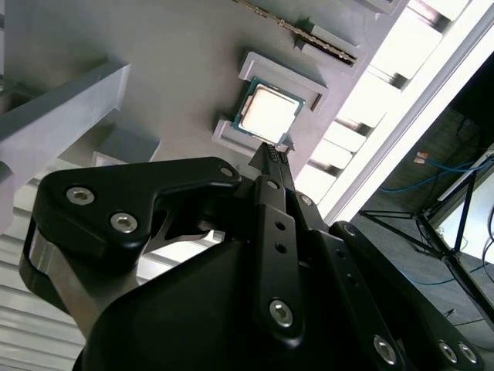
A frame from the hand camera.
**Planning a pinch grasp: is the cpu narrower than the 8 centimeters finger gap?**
yes

